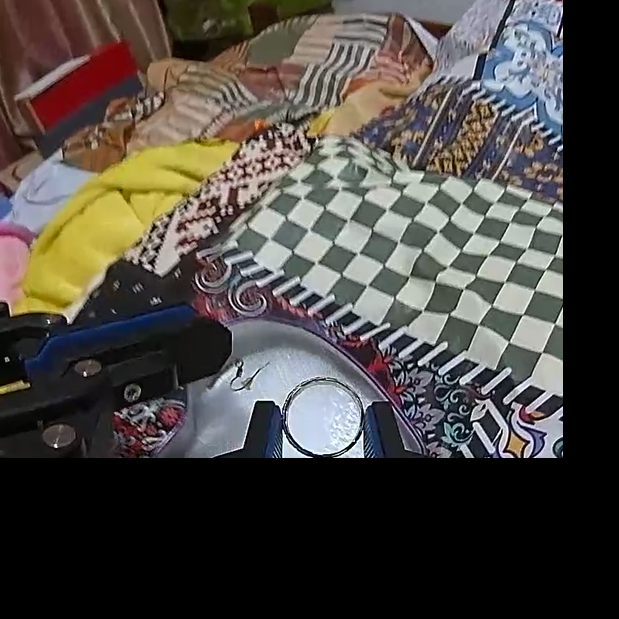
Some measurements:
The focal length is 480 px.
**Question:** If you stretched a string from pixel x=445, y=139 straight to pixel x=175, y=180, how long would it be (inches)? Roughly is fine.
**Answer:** about 9 inches

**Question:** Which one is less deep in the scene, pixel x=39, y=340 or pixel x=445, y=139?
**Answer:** pixel x=39, y=340

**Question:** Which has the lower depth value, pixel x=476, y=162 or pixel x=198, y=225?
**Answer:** pixel x=198, y=225

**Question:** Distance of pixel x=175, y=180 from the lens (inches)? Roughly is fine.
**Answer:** about 16 inches

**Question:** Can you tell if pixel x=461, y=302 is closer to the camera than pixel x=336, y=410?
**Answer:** no

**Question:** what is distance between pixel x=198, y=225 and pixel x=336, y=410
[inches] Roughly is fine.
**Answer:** about 6 inches

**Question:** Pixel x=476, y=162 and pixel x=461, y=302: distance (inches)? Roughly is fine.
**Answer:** about 8 inches

